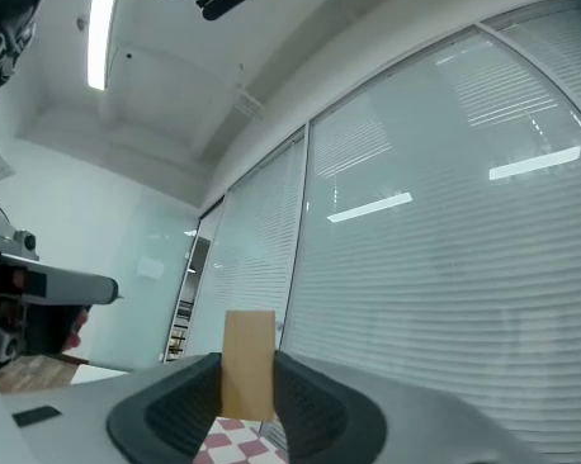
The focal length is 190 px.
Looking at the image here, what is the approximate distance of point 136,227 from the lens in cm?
186.4

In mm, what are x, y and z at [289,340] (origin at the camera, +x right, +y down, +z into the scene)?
(11, 396, 639)

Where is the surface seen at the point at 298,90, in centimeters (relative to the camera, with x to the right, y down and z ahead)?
(11.9, -122.5, 152.8)

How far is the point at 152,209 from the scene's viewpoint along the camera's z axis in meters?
2.065

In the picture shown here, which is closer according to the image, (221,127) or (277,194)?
(277,194)

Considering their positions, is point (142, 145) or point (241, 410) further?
point (142, 145)

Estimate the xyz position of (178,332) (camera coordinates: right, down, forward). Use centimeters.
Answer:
(-149.1, 136.3, 205.3)

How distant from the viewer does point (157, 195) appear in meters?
2.157

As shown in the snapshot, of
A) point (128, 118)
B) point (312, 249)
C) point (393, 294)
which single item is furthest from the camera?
point (128, 118)

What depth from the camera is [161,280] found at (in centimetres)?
191.8

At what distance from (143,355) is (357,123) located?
2837mm

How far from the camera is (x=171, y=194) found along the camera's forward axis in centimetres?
241.1

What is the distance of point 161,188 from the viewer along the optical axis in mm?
2328

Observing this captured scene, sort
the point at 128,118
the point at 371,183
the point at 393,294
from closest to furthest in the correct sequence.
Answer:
the point at 393,294, the point at 371,183, the point at 128,118

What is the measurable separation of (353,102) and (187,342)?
6.550 feet

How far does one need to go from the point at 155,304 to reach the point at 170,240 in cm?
85.6

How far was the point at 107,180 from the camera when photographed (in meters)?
1.733

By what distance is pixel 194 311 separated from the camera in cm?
135.6

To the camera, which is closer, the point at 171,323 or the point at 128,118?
the point at 171,323

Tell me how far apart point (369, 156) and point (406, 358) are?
2.218ft

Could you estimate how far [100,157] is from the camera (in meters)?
1.777

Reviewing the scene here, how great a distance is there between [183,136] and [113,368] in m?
3.431

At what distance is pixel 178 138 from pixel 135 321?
280.9 centimetres
